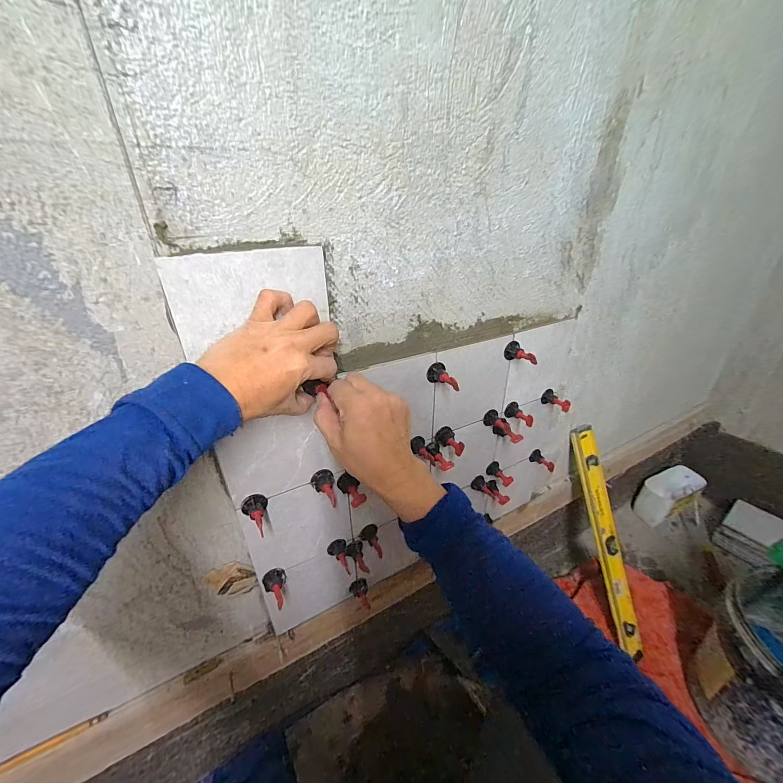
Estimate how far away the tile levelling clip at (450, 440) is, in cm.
54.8
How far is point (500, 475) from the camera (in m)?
0.652
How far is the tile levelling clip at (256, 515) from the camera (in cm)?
42.5
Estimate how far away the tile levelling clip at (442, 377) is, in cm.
47.8
